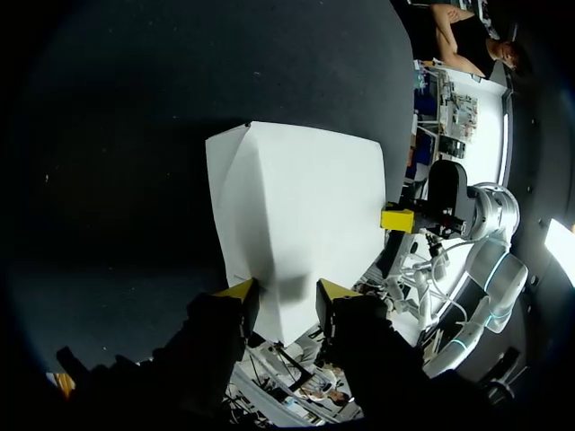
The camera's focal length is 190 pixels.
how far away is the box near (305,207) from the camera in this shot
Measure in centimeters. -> The camera is 10.3 centimetres from the box near (305,207).
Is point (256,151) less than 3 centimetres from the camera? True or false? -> False.
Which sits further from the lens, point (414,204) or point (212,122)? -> Point (414,204) is the farther one.
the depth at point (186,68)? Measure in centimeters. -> Its depth is about 7.7 centimetres.
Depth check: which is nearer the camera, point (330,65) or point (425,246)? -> Point (330,65), I think.
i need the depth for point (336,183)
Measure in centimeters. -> I'd estimate 12.3 centimetres.
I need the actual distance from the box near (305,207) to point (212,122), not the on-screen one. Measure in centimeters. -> About 8.0 centimetres apart.
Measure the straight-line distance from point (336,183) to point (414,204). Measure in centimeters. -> Looks like 20.9 centimetres.
